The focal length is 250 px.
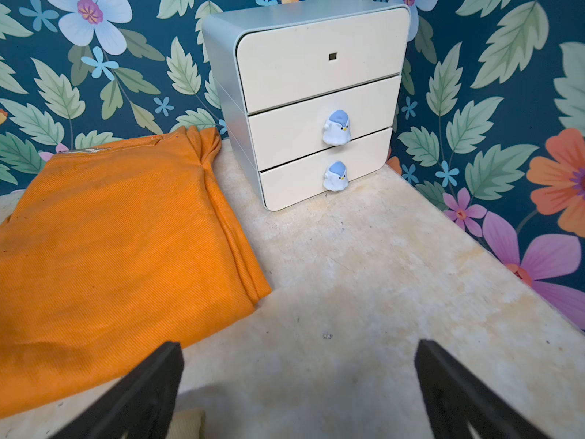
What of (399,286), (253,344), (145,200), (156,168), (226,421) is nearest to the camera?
(226,421)

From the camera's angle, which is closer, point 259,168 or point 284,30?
point 284,30

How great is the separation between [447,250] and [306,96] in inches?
7.96

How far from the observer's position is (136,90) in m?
0.348

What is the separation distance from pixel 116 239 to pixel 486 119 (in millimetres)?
387

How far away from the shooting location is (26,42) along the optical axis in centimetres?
28.5

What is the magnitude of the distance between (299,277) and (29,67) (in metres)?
0.417

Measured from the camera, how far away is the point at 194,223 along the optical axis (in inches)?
8.89

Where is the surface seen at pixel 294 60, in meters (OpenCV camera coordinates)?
(0.001, -0.118, 0.195)

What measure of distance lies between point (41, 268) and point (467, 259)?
1.329ft

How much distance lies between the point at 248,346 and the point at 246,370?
0.63 inches

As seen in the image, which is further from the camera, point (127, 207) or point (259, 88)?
point (127, 207)

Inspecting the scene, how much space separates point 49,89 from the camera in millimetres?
317

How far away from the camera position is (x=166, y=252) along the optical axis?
21.6 centimetres

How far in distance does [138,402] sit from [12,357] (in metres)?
0.176

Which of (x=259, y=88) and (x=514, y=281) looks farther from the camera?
(x=514, y=281)

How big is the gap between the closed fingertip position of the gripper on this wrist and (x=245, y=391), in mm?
103

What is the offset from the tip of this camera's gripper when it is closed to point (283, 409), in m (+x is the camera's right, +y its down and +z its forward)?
(-0.008, 0.067, 0.068)

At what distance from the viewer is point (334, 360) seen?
184 millimetres

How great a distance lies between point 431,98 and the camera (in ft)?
0.972

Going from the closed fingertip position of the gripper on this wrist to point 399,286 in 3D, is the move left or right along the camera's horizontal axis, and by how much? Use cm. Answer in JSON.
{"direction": "right", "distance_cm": 9.4}

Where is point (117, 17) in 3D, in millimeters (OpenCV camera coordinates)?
(-220, -237, 298)

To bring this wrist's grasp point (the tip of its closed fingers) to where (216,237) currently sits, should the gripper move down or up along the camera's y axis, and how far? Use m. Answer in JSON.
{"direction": "up", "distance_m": 0.035}

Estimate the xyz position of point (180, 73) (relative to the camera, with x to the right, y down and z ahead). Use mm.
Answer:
(-164, -199, 352)

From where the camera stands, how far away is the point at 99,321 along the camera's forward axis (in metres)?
0.184

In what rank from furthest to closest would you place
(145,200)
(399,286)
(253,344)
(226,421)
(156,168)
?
(156,168) → (145,200) → (399,286) → (253,344) → (226,421)

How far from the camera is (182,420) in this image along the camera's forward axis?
0.502 feet
